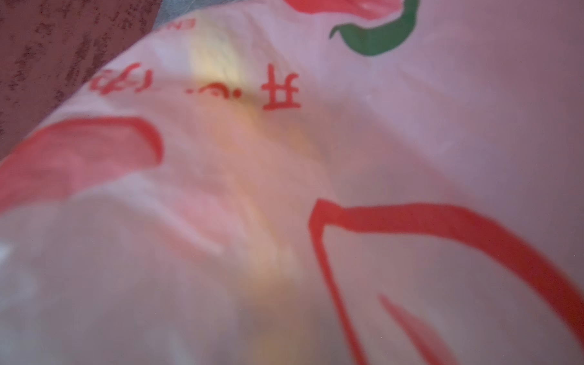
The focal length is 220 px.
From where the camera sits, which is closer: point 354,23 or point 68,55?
point 354,23

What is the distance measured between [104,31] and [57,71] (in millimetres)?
96

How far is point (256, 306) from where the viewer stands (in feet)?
0.305

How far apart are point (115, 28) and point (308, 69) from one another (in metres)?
0.456

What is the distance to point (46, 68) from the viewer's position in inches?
12.15

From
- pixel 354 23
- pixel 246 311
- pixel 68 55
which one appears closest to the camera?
pixel 246 311

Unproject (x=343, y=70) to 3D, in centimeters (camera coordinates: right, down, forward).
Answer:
(2.4, -5.0, 10.5)

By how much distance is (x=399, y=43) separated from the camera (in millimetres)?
101

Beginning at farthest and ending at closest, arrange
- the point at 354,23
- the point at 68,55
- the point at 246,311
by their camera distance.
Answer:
1. the point at 68,55
2. the point at 354,23
3. the point at 246,311

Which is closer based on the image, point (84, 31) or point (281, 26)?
point (281, 26)

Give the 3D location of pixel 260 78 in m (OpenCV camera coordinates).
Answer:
(-0.016, -0.049, 0.108)

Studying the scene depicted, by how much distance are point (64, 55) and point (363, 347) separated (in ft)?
1.670

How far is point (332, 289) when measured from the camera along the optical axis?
0.096 metres

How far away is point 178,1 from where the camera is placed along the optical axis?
34.1cm

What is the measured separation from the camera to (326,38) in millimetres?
108

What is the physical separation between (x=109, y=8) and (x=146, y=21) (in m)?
0.062

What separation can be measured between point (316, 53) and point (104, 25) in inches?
17.77

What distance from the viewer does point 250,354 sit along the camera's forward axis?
0.086 meters

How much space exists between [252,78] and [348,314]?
110 millimetres

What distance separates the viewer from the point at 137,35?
0.397 metres

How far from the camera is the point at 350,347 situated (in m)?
0.064

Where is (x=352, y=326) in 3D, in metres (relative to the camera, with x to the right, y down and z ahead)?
(0.024, 0.055, 0.091)

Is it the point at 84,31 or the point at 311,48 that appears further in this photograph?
the point at 84,31
